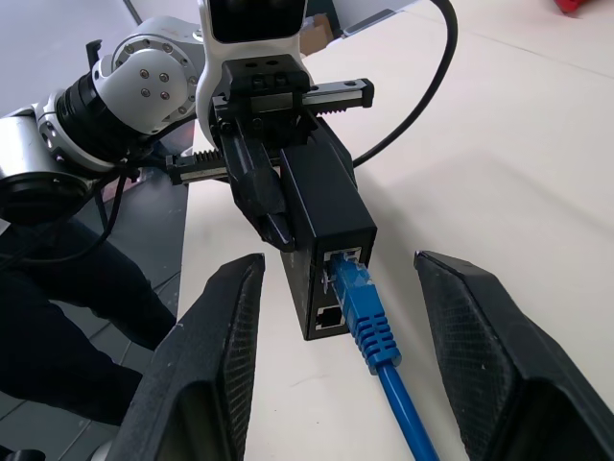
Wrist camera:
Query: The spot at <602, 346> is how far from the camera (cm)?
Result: Roughly 16.3 cm.
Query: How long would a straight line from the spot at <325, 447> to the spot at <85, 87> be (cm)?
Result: Roughly 25.3 cm.
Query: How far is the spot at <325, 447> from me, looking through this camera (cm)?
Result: Roughly 17.6 cm.
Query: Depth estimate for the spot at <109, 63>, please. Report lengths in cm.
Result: Roughly 23.1 cm.
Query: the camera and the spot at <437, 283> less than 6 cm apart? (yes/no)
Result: No.
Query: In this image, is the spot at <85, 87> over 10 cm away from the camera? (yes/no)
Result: Yes.
